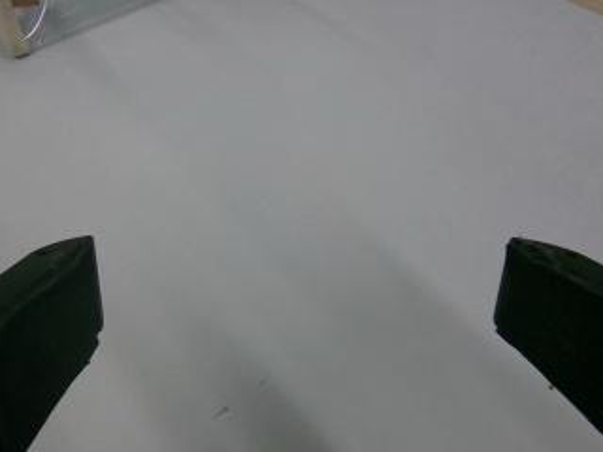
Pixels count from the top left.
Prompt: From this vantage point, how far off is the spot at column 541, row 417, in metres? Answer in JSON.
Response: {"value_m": 0.166}

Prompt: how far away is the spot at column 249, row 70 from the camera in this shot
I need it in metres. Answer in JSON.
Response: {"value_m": 0.258}

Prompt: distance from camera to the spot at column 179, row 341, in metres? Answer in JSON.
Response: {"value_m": 0.164}

